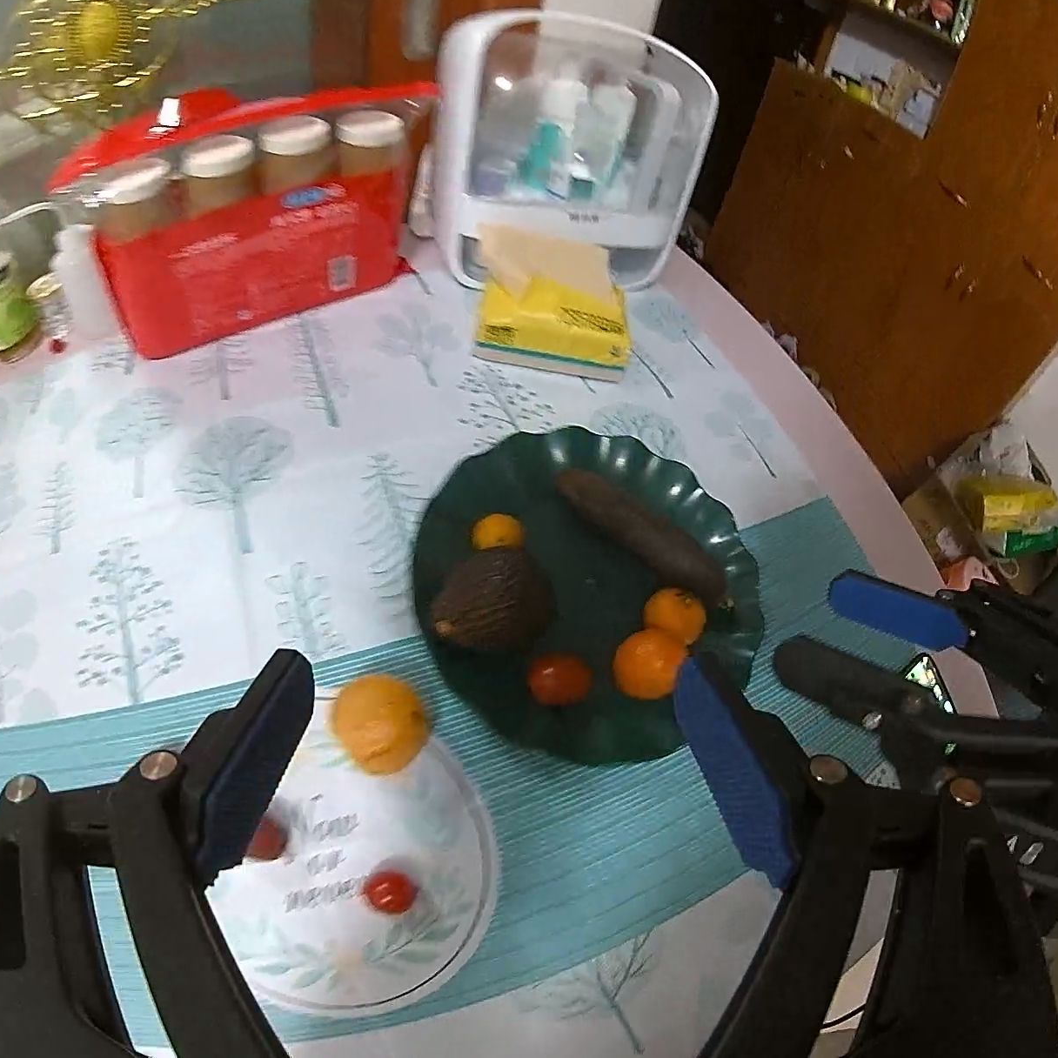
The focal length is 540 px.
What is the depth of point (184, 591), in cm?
31.4
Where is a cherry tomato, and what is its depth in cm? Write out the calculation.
Location: (560, 679)
Opposite edges: (528, 679), (590, 679)
Apparent span = 590 − 528 = 62 px
Actual span ≈ 3.5 cm
Depth = focal length × actual span ÷ apparent span = 540 × 3.5 ÷ 62 = 30.5 cm
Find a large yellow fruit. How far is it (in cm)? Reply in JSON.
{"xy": [377, 714], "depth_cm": 24.9}
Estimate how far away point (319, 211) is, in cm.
38.2
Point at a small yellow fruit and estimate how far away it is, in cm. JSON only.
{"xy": [498, 529], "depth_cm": 32.8}
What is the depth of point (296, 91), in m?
0.44
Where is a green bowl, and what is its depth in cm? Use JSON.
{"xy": [604, 588], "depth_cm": 34.7}
